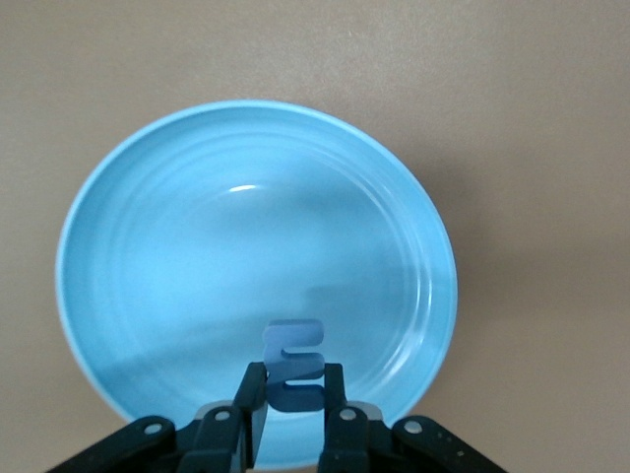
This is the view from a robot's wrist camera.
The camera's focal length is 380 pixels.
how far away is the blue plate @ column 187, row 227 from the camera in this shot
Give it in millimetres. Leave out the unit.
197
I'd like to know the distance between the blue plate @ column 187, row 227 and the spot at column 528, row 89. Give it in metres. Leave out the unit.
0.184
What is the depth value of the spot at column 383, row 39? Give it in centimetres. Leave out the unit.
18.0
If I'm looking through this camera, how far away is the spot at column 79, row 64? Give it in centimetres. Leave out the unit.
18.4
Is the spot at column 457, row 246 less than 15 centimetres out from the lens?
no
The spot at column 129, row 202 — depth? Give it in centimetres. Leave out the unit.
18.8
